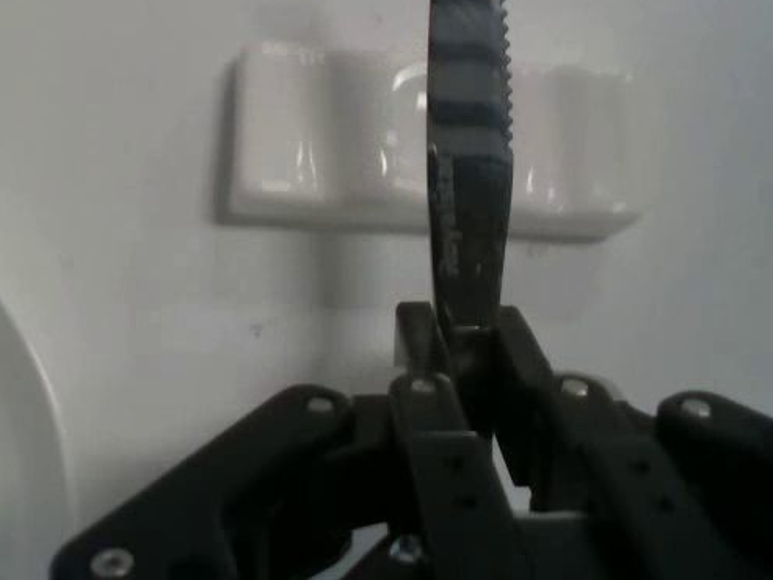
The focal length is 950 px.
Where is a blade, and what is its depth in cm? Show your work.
Position in the image: (469, 157)
Endpoints: (428, 90), (508, 90)
Span in the image = 508 - 428 = 80 px
Actual span ≈ 1.4 cm
Distance from the camera = focal length × actual span / span in the image = 950 × 1.4 / 80 = 16.6 cm
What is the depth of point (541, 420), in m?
0.137
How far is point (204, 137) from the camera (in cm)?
23.9
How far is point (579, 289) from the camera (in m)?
0.242
